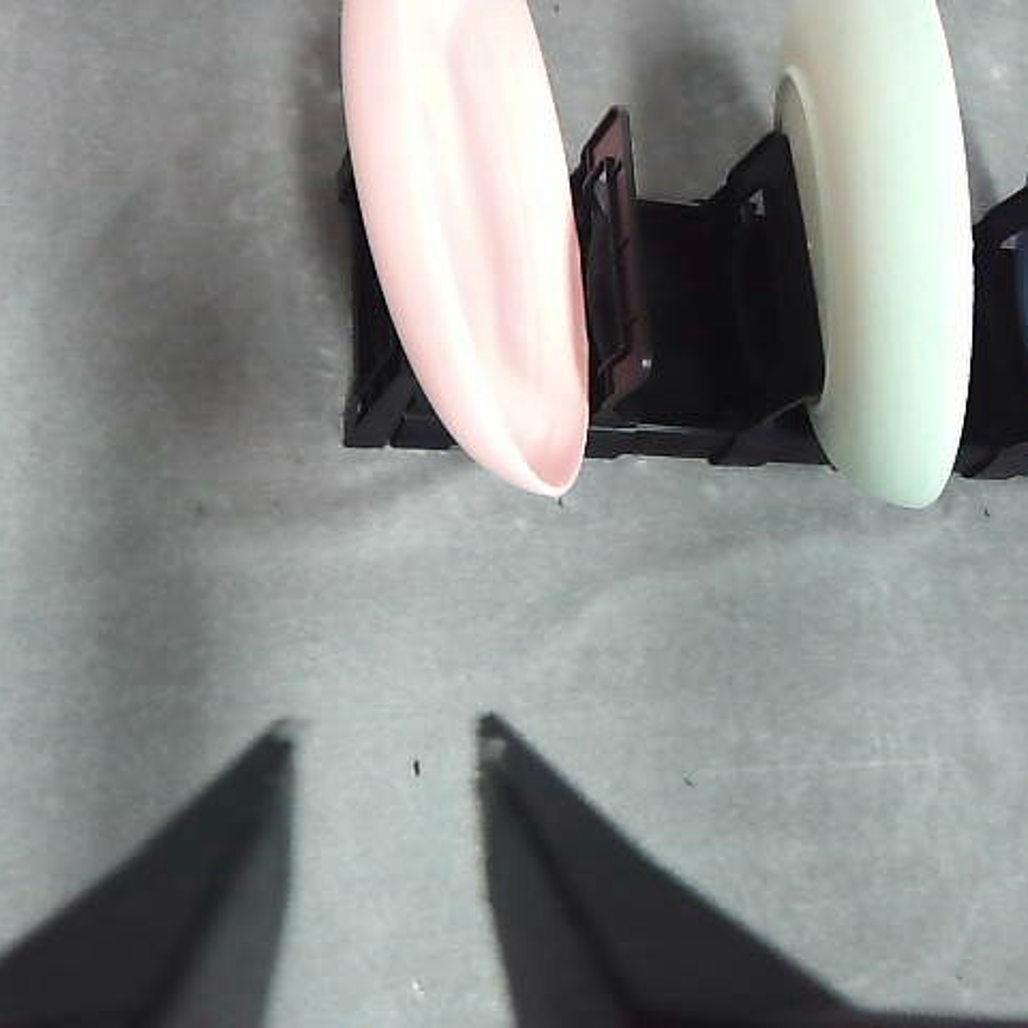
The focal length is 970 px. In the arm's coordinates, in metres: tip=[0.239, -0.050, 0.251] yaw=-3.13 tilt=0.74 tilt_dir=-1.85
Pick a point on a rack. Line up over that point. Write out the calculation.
Rack: at (682, 322)
Where the gripper would land: (225, 820)
Offset right in the picture: about 0.182 m
Offset up in the picture: about 0.207 m
Picture right, in the arm's axes = (cos(yaw), sin(yaw)) = (cos(-3.13), sin(-3.13)) = (-1.000, -0.012)
Picture up, in the arm's axes = (-sin(yaw), cos(yaw)) = (0.012, -1.000)
Move = offset right * picture right + offset up * picture up = 0.182 * (-1.000, -0.012) + 0.207 * (0.012, -1.000) = (-0.180, -0.209) m
Goal = tip + move = (0.239, -0.050) + (-0.180, -0.209) = (0.059, -0.259) m
Length of the move = sqrt((-0.180)^2 + (-0.209)^2) = 0.276 m
Lined up before moving (within 0.02 m)? 0.276 >= 0.02, so no
